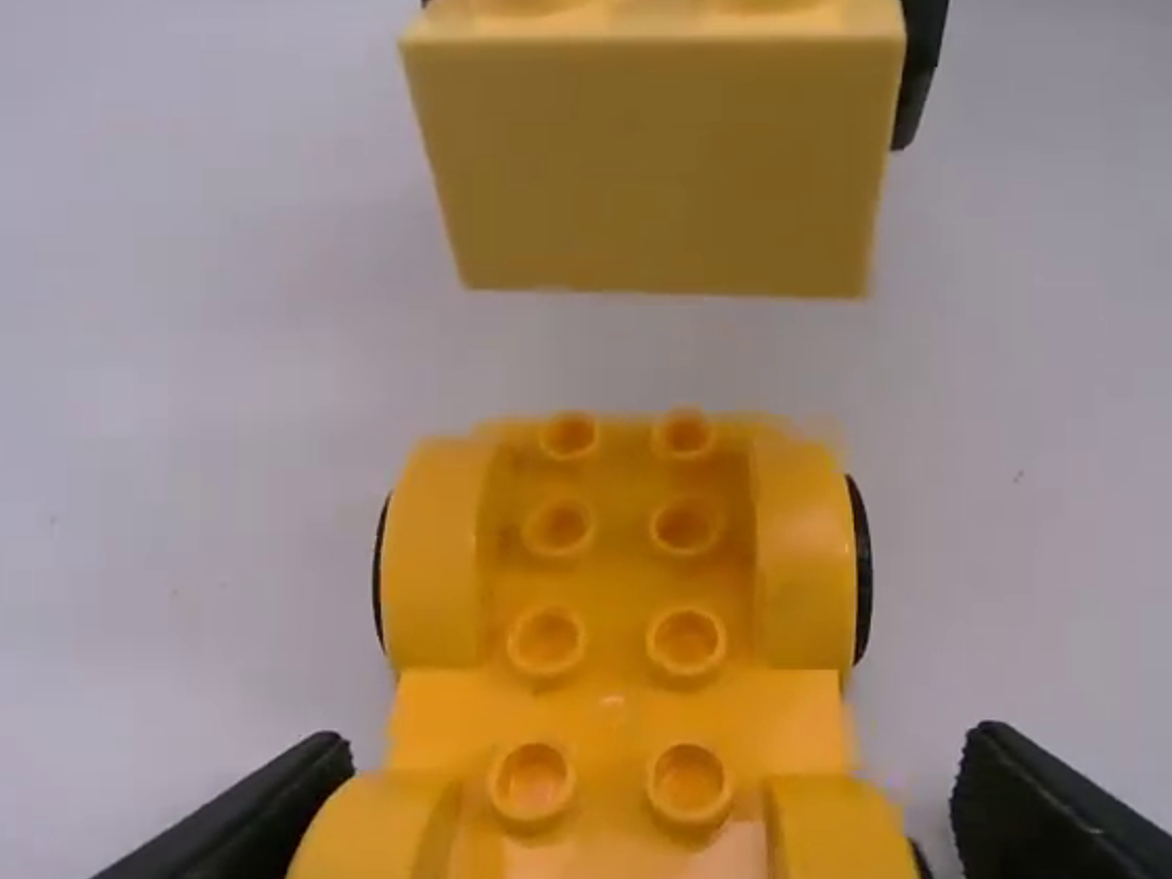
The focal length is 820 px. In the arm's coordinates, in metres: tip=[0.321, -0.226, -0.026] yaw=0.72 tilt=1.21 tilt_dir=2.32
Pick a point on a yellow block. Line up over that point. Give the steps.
Yellow block: pixel (643, 128)
Spot straight below the gripper: (658, 773)
Gap right in the picture ~ 0.005 m
Gap up in the picture ~ 0.019 m
Picture right, in the arm's axes = (cos(yaw), sin(yaw)) = (cos(0.72), sin(0.72)) = (0.752, 0.659)
Picture up, in the arm's axes = (-sin(yaw), cos(yaw)) = (-0.659, 0.752)
Move = gap right * picture right + gap up * picture up = 0.005 * (0.752, 0.659) + 0.019 * (-0.659, 0.752) = (-0.009, 0.018) m
Goal = tip + move = (0.321, -0.226) + (-0.009, 0.018) = (0.312, -0.208) m
Length of the move = sqrt((-0.009)**2 + 0.018**2) = 0.02012 m
Lined up already (within 0.02 m)? 0.02012 >= 0.02, so no
